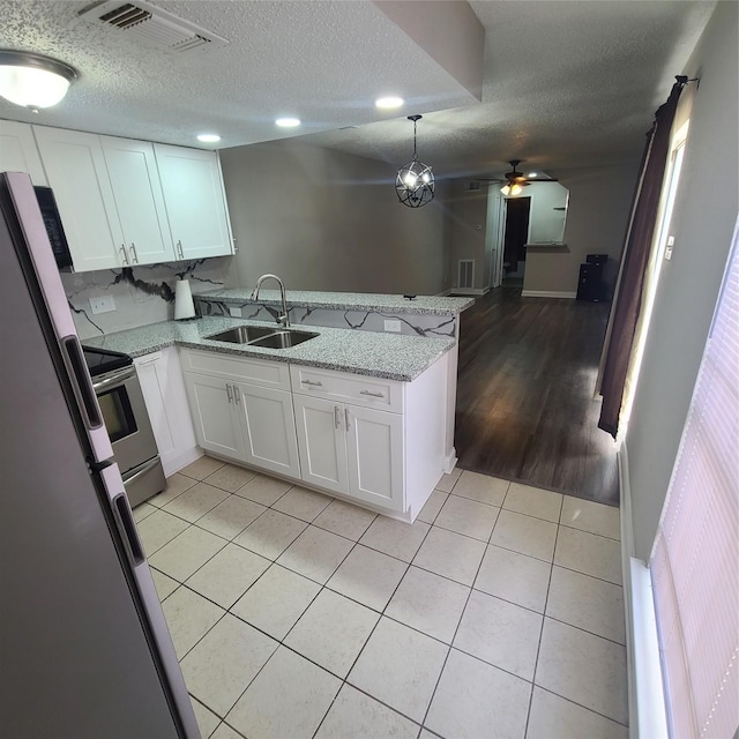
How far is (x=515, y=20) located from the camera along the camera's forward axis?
5.89 ft

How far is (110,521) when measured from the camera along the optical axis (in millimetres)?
879

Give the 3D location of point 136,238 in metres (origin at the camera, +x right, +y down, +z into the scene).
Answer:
(-1.48, -0.83, 2.52)

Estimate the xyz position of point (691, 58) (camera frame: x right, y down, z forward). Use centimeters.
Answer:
(178, -172, 220)

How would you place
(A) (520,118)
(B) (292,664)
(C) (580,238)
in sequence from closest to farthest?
(B) (292,664) < (A) (520,118) < (C) (580,238)

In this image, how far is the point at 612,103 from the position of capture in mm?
3143

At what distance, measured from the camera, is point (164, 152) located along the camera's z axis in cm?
262

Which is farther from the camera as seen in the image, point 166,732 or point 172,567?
point 172,567

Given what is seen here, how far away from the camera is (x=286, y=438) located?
7.59ft

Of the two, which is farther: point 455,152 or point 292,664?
point 455,152

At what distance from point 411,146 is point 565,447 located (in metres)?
3.60

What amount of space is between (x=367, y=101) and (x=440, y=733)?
2565 millimetres

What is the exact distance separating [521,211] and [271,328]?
1000cm

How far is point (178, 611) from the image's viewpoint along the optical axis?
1.72m

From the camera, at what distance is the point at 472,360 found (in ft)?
14.9

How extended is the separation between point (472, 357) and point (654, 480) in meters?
3.14

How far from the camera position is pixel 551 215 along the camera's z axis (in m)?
8.60

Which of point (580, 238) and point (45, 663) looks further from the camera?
point (580, 238)

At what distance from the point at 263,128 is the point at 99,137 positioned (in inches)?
36.5

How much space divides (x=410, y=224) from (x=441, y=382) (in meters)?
5.08

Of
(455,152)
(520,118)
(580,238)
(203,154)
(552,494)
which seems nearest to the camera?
(552,494)

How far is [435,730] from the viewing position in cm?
128

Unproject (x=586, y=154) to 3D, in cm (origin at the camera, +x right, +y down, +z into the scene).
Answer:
(311, -309, 571)
